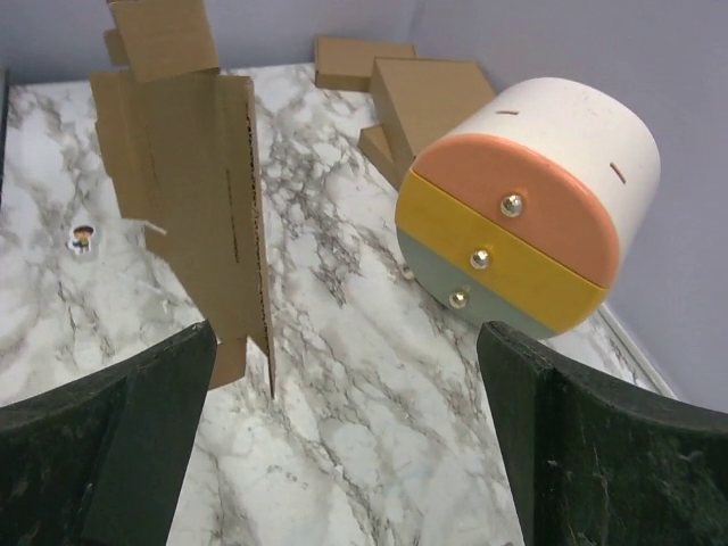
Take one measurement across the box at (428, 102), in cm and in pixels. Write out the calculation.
Real span ≈ 19.5 cm
Edges: (380, 119), (488, 82)
Apparent span = √((488 − 380)² + (119 − 82)²) = 114 px
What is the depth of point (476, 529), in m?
0.43
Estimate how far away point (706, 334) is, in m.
0.51
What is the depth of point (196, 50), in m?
0.19
